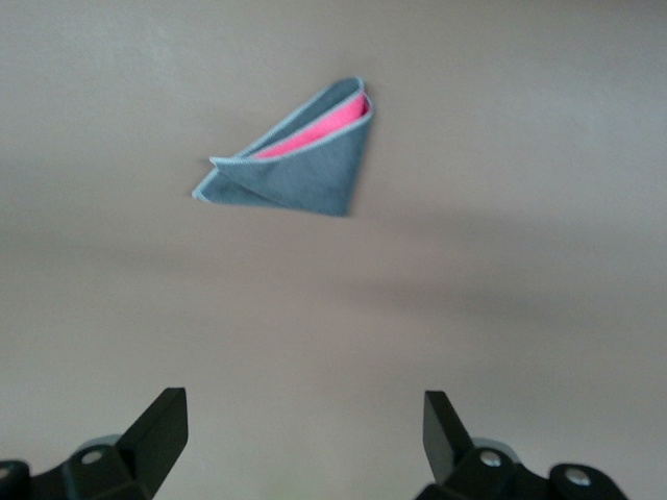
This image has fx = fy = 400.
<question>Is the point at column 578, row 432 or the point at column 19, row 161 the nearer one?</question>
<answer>The point at column 19, row 161 is in front.</answer>
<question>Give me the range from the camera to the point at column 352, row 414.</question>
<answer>I'd estimate 571 mm.</answer>
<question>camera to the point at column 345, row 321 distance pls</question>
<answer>Estimated at 526 mm.</answer>
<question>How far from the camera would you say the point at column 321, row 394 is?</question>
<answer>Estimated at 561 mm.</answer>
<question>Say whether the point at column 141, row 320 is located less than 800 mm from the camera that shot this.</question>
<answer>Yes.</answer>
